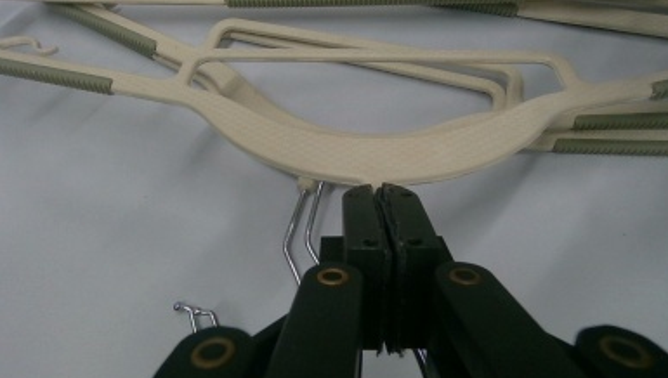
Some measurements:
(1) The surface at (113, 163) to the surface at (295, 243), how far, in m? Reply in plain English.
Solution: 0.097 metres or so.
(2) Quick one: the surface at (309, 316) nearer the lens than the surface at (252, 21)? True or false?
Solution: True
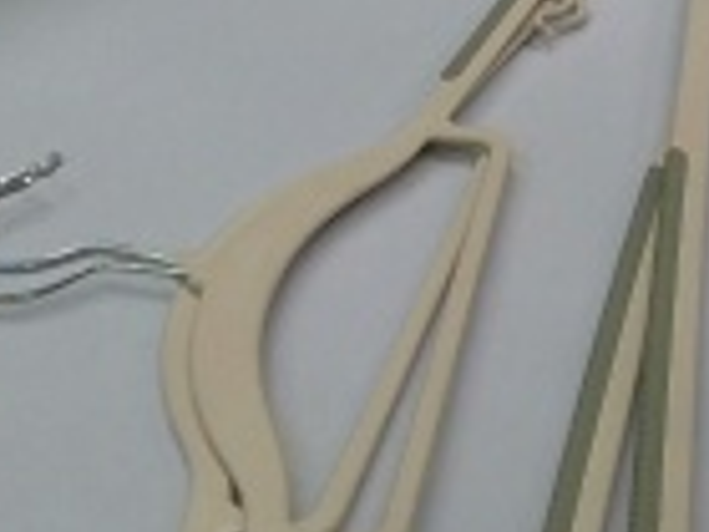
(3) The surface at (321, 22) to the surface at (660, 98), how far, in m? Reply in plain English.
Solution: 0.127 metres or so.
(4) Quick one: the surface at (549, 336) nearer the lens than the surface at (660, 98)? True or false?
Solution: True
